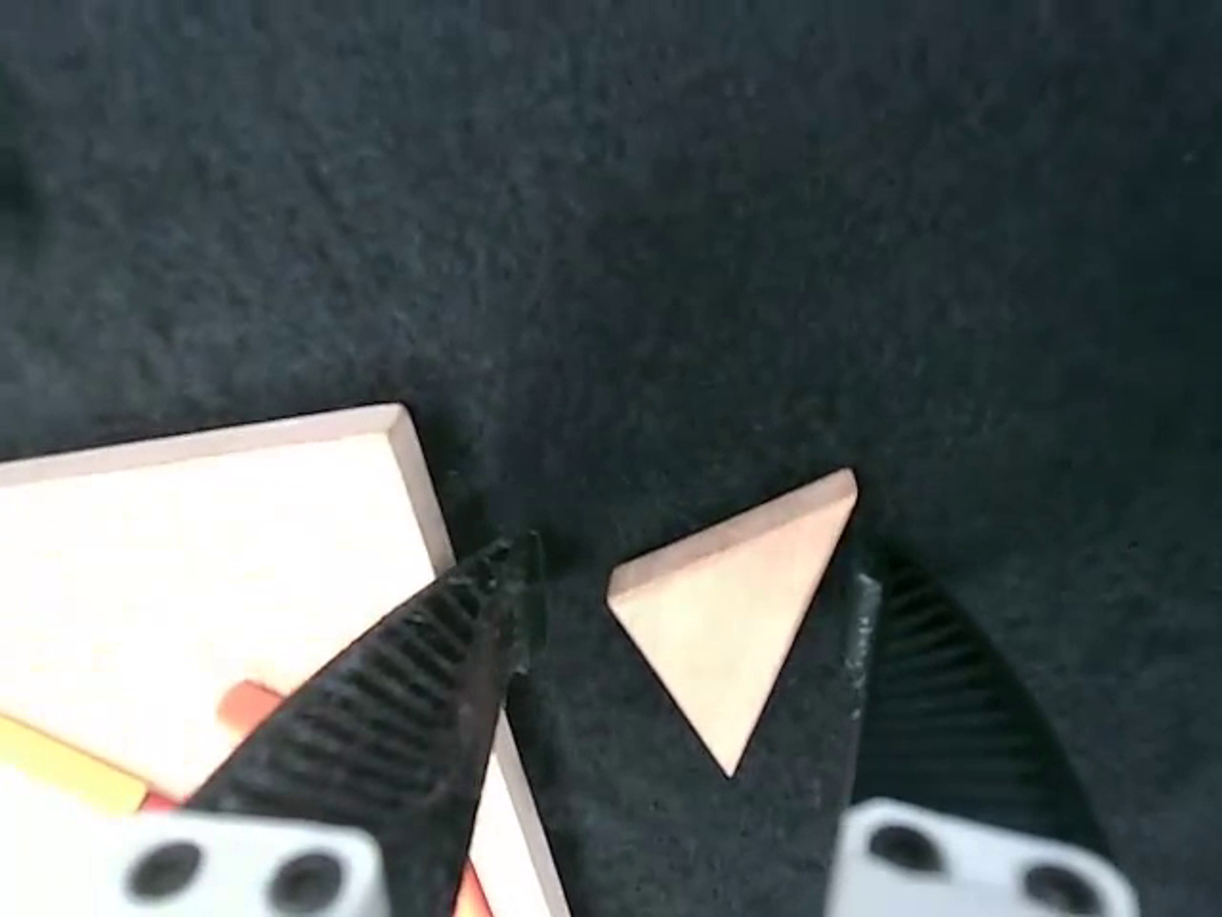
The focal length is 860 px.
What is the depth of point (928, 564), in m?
0.116
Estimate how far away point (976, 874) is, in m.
0.073
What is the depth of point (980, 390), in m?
0.104
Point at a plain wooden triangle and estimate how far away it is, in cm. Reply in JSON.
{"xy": [711, 606], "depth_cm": 11.5}
